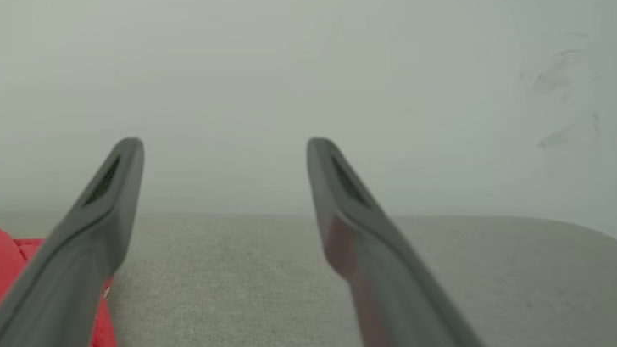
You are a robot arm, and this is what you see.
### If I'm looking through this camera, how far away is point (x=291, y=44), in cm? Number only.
55.2

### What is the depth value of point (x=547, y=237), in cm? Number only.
47.0

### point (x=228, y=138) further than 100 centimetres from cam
no

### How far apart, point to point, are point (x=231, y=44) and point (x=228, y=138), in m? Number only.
0.136

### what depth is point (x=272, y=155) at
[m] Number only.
0.613

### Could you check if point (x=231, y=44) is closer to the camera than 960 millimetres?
yes

